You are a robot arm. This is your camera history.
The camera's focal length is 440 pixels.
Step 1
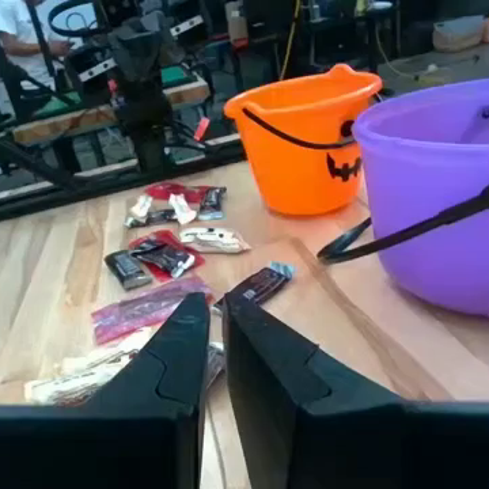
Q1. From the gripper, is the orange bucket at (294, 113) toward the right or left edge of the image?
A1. Right

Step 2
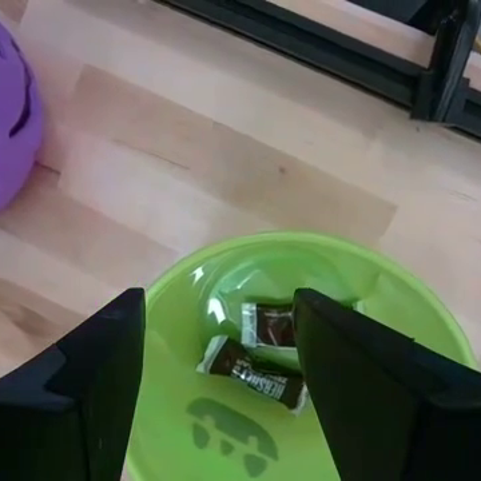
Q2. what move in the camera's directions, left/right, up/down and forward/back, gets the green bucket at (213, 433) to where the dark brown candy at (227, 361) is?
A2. 11 mm to the right, 35 mm up, 25 mm forward

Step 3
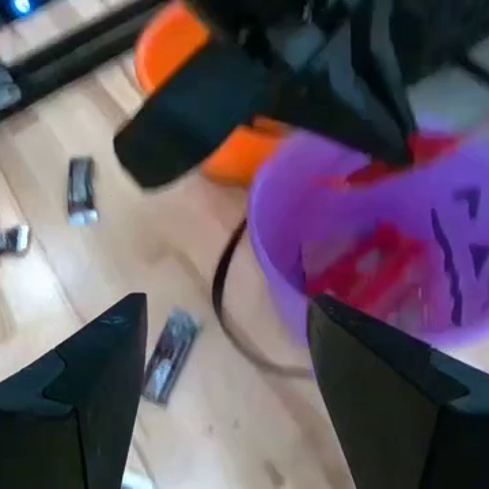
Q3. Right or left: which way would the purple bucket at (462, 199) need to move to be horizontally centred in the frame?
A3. Left

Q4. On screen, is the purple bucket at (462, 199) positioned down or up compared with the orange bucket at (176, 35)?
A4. Down

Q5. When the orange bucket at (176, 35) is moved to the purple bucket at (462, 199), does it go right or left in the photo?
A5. Right

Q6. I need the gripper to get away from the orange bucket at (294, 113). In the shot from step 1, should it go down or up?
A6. Down

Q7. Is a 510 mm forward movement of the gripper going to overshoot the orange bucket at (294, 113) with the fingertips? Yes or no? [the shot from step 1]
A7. Yes

